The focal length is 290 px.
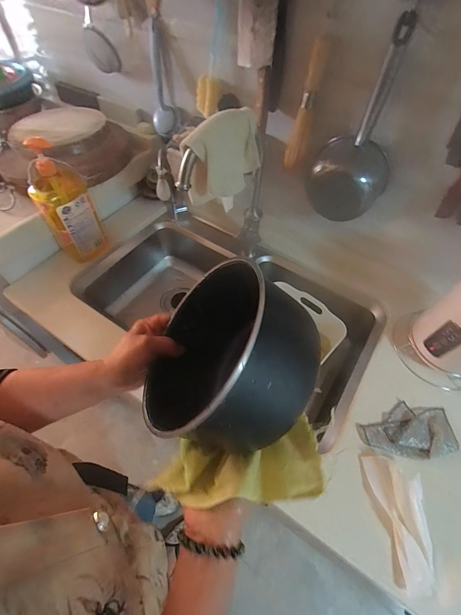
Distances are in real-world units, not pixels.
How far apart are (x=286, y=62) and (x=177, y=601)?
2.788 feet

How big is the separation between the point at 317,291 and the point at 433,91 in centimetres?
48.4

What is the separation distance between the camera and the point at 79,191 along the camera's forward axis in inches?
26.01

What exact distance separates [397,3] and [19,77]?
1.064m

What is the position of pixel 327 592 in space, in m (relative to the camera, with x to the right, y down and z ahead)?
(0.345, 1.015, 1.033)

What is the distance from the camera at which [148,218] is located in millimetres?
902

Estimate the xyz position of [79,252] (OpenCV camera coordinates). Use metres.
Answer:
(-0.391, -0.141, 0.752)

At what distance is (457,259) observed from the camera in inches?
24.30

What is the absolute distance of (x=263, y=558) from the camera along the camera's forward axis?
107.7 cm

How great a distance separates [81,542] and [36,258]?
2.296 ft

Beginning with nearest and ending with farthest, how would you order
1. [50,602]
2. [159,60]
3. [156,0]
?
[50,602] < [156,0] < [159,60]

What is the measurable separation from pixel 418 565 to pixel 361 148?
719 mm

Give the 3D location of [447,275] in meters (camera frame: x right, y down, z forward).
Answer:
(0.477, -0.071, 0.640)

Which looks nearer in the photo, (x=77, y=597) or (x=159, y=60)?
(x=77, y=597)

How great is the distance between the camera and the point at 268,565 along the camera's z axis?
107.3cm

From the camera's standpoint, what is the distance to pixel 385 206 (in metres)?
0.652

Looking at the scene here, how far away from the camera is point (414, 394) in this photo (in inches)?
23.43

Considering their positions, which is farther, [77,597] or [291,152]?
[291,152]

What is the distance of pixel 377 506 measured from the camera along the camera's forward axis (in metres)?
0.486

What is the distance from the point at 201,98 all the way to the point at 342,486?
86.3cm

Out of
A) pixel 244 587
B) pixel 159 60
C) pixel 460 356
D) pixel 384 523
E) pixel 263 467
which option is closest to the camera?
pixel 263 467

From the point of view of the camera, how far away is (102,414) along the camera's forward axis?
135.6cm

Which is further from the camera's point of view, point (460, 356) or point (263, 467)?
point (460, 356)
